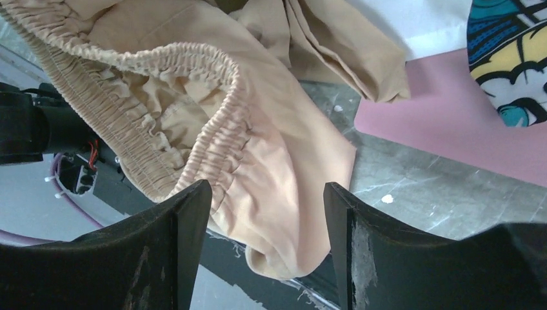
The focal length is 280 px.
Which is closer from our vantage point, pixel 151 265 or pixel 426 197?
pixel 151 265

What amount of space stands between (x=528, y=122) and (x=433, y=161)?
7.8cm

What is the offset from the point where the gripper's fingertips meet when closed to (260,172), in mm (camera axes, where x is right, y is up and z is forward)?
(-9, 3, 83)

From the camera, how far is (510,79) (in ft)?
0.74

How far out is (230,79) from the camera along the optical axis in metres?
0.20

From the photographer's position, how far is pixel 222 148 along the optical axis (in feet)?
0.67

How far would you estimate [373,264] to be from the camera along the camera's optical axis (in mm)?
74

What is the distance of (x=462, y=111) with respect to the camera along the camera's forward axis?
261mm

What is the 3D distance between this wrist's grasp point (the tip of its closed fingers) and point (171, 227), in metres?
0.06

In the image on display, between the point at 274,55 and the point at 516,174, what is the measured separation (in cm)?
24.8

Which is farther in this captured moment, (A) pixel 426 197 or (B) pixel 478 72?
(A) pixel 426 197

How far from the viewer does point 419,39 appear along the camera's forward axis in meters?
0.25

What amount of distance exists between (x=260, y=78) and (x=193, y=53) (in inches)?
3.40

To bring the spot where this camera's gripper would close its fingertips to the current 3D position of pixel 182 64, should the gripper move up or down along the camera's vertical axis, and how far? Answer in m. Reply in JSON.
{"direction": "up", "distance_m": 0.081}

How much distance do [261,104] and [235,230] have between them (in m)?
0.12

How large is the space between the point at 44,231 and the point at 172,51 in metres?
0.46

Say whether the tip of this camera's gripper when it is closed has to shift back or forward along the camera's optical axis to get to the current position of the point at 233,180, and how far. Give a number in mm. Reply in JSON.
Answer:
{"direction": "forward", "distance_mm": 73}

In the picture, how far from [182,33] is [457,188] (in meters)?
0.29

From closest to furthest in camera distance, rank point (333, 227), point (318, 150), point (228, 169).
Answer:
point (333, 227) < point (228, 169) < point (318, 150)

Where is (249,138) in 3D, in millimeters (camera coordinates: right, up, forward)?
(-23, 12, 222)

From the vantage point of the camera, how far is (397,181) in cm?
28.4

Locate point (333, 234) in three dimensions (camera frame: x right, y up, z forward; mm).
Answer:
(25, -37, 127)

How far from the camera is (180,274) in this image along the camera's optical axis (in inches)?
4.06

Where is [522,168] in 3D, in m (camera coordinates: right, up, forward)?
(0.220, -0.013, 0.250)

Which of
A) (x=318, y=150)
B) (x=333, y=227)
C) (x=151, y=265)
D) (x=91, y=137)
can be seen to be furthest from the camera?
(x=91, y=137)

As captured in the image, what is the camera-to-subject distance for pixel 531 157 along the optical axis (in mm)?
247

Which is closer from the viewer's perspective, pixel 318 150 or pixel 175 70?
pixel 175 70
